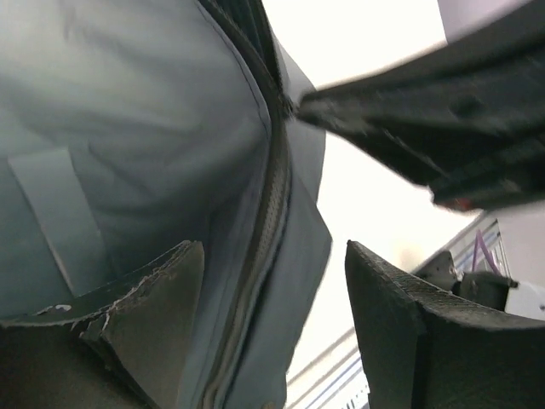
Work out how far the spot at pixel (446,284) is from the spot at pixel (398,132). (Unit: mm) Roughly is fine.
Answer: ~450 millimeters
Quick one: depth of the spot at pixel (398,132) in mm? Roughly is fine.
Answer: ~157 millimeters
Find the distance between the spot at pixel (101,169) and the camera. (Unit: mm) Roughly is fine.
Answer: ~213 millimeters
